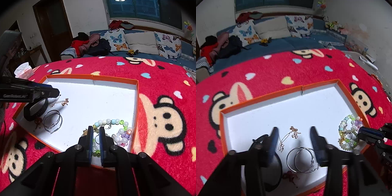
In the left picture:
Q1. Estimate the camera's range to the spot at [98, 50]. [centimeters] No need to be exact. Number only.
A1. 126

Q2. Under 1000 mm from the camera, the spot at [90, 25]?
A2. No

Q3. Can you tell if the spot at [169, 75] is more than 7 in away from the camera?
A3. Yes

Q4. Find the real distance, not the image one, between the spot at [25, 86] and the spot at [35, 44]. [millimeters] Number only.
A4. 2913

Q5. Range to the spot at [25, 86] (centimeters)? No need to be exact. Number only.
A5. 10

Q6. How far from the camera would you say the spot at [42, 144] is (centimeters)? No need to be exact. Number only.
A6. 15

